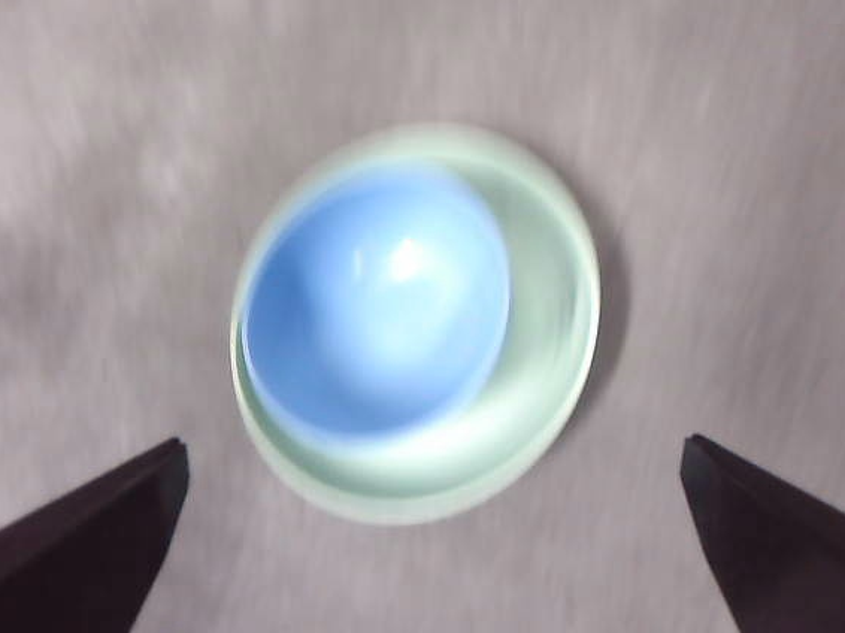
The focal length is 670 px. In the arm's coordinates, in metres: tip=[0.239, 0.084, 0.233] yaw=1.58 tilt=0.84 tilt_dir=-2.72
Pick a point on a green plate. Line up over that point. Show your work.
Green plate: at (424, 476)
Where the gripper would land: (621, 526)
Error right in the image ≈ -0.094 m
Error up in the image ≈ 0.023 m
Image right, in the arm's axes = (cos(yaw), sin(yaw)) = (cos(1.58), sin(1.58)) = (-0.009, 1.000)
Image up, in the arm's axes = (-sin(yaw), cos(yaw)) = (-1.000, -0.009)
Move = error right × image right + error up × image up = -0.094 × (-0.009, 1.000) + 0.023 × (-1.000, -0.009) = (-0.022, -0.094) m
Goal = tip + move = (0.239, 0.084) + (-0.022, -0.094) = (0.217, -0.010) m
Length of the move = √((-0.022)² + (-0.094)²) = 0.097 m
Lined up before the move (within 0.02 m)? 0.097 ≥ 0.02, so no
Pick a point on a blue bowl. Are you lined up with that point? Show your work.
Blue bowl: at (378, 305)
Where the gripper would land: (621, 526)
Error right in the image ≈ -0.119 m
Error up in the image ≈ 0.116 m
Image right, in the arm's axes = (cos(yaw), sin(yaw)) = (cos(1.58), sin(1.58)) = (-0.009, 1.000)
Image up, in the arm's axes = (-sin(yaw), cos(yaw)) = (-1.000, -0.009)
Move = error right × image right + error up × image up = -0.119 × (-0.009, 1.000) + 0.116 × (-1.000, -0.009) = (-0.115, -0.120) m
Goal = tip + move = (0.239, 0.084) + (-0.115, -0.120) = (0.124, -0.036) m
Length of the move = √((-0.115)² + (-0.120)²) = 0.166 m
Lined up (within 0.02 m)? 0.166 ≥ 0.02, so no
